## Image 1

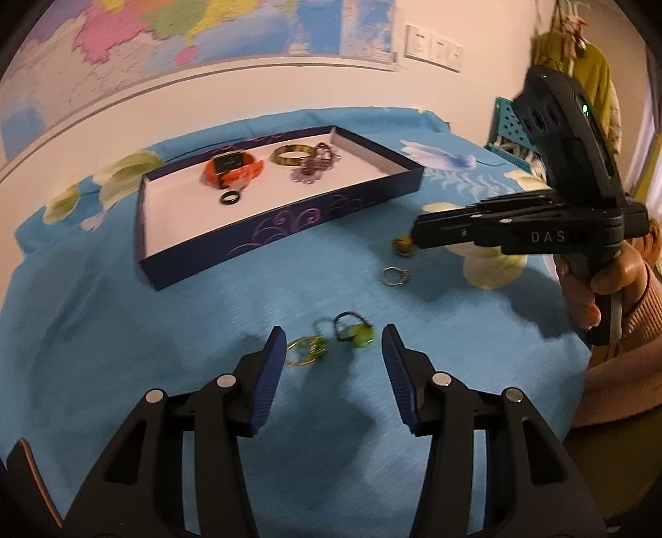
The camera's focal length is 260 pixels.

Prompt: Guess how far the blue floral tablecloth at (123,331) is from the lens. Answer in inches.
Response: 5.1 in

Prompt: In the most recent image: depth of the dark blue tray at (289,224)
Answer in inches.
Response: 8.0 in

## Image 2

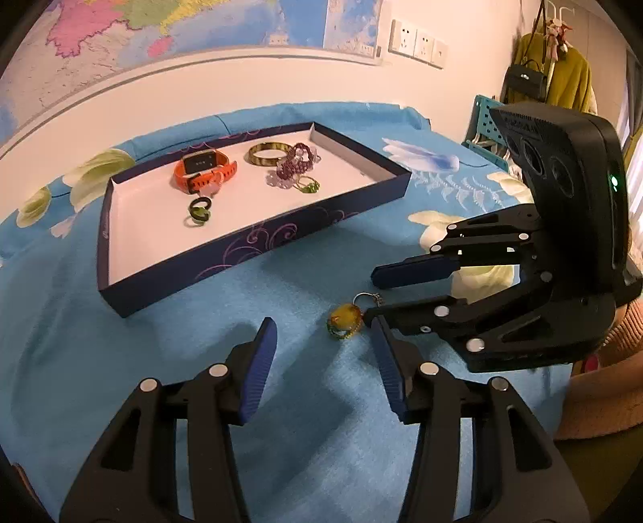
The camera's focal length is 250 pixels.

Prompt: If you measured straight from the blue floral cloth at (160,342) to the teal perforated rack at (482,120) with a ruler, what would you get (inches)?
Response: 44.8 in

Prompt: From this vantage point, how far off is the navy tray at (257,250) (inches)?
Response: 6.9 in

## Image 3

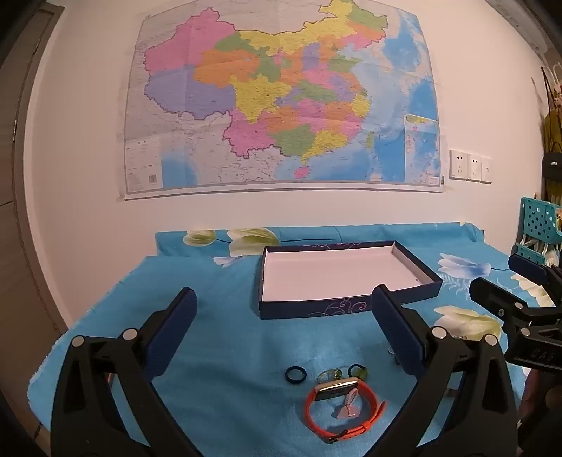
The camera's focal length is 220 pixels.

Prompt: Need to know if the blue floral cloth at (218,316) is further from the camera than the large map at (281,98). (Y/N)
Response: N

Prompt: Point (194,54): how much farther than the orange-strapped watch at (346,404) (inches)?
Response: 10.2 in

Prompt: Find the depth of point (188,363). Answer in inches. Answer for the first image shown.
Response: 4.9 in

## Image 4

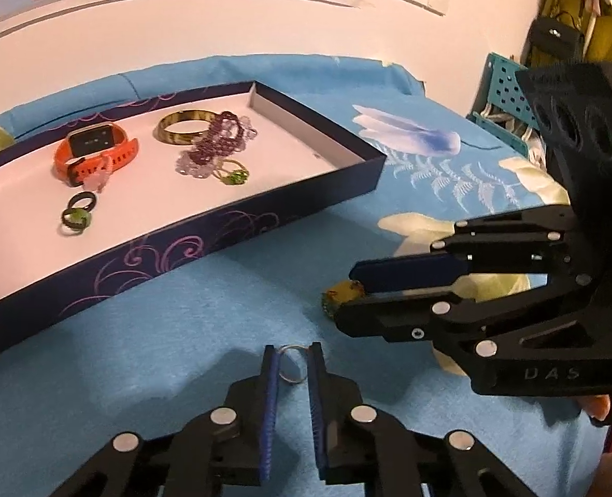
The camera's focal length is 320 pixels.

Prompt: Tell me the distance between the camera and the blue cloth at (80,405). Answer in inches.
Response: 3.8 in

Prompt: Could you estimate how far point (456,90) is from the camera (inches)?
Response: 29.1 in

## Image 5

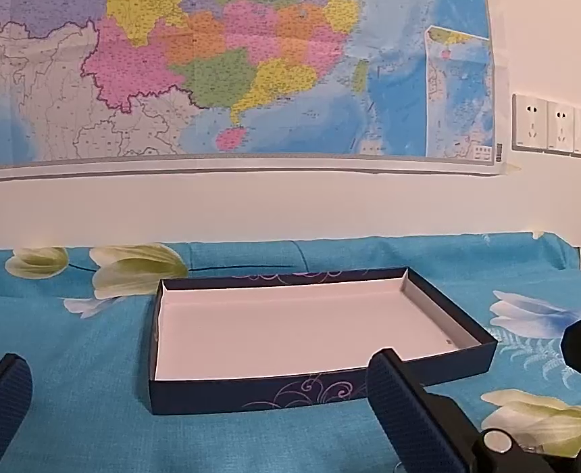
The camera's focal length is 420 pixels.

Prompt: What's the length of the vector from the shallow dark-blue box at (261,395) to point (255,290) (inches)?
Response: 7.1 in

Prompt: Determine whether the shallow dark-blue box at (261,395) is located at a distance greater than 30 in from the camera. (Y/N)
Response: N

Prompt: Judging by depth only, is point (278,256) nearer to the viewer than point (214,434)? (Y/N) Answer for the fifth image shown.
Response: N

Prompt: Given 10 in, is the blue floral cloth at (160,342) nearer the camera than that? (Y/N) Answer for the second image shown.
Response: Y

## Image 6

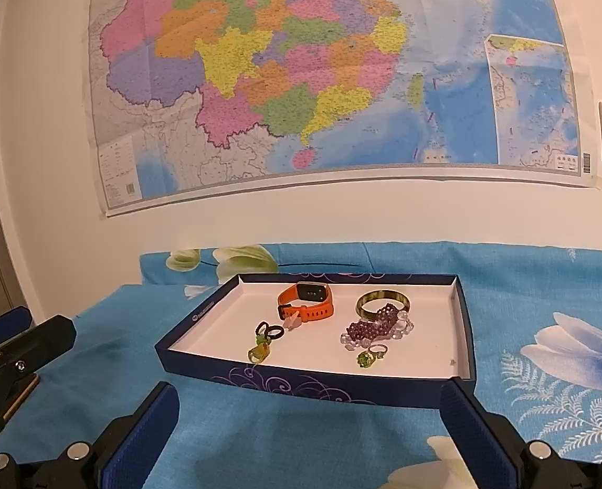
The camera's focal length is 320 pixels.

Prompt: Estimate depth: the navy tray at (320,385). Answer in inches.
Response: 9.1 in

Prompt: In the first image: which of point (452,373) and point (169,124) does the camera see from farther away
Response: Point (169,124)

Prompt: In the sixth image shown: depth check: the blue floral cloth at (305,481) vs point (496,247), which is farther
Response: Point (496,247)

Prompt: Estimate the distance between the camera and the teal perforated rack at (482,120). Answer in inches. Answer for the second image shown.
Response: 28.7 in

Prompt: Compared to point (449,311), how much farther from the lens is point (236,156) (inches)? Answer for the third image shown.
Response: 9.5 in

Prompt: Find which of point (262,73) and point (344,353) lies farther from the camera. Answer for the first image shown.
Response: Point (262,73)

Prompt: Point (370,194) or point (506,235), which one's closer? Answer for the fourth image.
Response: Point (506,235)

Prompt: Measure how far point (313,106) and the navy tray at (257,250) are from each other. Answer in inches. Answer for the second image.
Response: 13.6 in

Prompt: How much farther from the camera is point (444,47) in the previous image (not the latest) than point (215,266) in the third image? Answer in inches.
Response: 4.4 in

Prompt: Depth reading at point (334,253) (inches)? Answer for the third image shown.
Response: 17.5 in

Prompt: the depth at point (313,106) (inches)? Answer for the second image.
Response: 15.3 in

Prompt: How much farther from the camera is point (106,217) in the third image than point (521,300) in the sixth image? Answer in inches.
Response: 7.9 in

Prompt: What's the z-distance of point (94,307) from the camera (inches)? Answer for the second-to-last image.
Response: 16.4 in

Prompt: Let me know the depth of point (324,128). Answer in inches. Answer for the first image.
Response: 14.0 in

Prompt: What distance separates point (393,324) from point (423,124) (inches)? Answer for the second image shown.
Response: 25.9 in

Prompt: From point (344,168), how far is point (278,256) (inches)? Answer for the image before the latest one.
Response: 5.7 in

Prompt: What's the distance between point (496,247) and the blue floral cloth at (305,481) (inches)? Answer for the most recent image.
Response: 15.1 in

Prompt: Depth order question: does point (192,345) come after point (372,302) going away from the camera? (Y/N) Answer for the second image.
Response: N

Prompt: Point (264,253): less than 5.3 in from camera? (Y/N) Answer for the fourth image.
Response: N

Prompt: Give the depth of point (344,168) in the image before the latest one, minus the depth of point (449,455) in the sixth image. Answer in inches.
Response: 15.1 in

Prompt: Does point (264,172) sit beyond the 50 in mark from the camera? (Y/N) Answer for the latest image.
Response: N

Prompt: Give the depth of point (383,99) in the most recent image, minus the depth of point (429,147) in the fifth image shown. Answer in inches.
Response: -6.6 in

